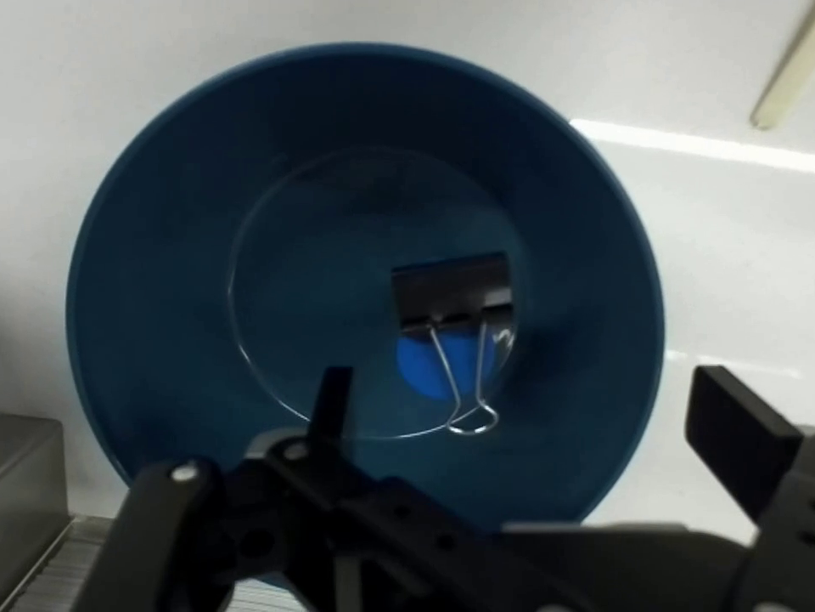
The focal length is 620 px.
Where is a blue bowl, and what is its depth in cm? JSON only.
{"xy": [356, 160], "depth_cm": 22.5}
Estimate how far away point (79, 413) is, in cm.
26.7
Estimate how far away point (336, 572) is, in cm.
9.8
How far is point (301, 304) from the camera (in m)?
0.244
